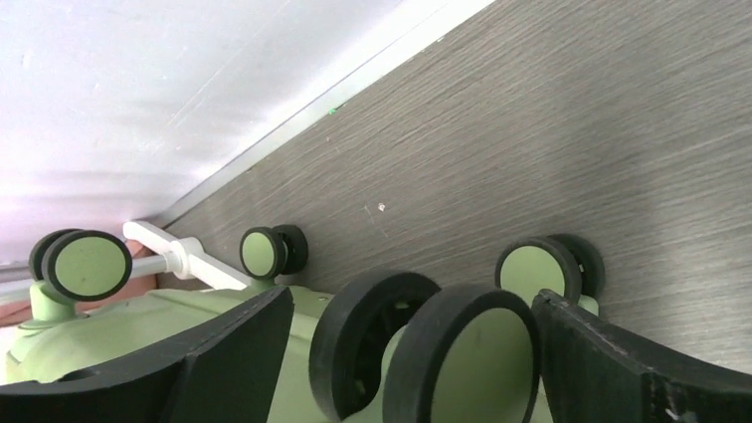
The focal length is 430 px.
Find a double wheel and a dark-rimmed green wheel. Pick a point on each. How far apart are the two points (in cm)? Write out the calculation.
Double wheel: at (458, 381), depth ≈ 10.0 cm
Dark-rimmed green wheel: at (86, 265), depth ≈ 32.0 cm
Gap in the image plane ≈ 25.9 cm
Depth gap = 32.0 − 10.0 = 22.0 cm
Straight-line distance = √(gap in the image plane² + depth gap²) = √(25.9² + 22.0²) = 34.0 cm
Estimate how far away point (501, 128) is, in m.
0.314
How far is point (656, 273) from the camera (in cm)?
26.4
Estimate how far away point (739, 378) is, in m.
0.071
